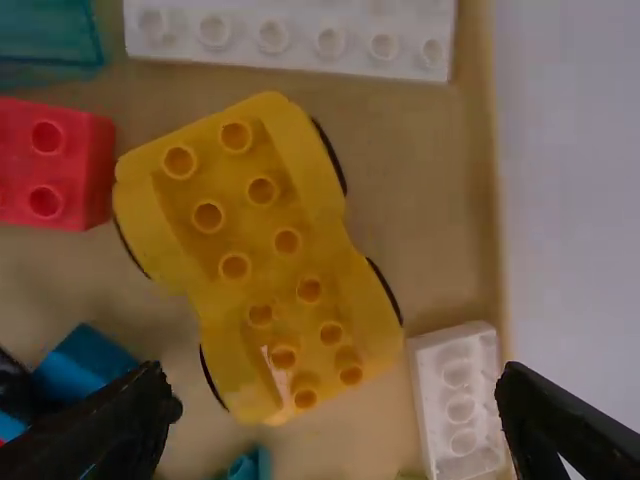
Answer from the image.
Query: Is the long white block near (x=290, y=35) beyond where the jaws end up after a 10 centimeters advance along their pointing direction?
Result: No.
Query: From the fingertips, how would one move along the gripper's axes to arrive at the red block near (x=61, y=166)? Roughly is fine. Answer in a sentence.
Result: I'd say 7 centimeters left, 5 centimeters up and 3 centimeters forward.
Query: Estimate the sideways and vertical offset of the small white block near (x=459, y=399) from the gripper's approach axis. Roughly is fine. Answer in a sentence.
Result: The sideways and vertical offset from the gripper's axis to the small white block near (x=459, y=399) is 5 centimeters right and 5 centimeters down.
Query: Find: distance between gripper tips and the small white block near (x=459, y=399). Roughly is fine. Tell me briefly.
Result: Looks like 8 centimeters.
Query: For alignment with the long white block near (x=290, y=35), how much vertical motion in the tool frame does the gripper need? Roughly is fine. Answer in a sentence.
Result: Jog 8 centimeters up.
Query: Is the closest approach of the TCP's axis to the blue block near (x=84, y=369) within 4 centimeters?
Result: No.
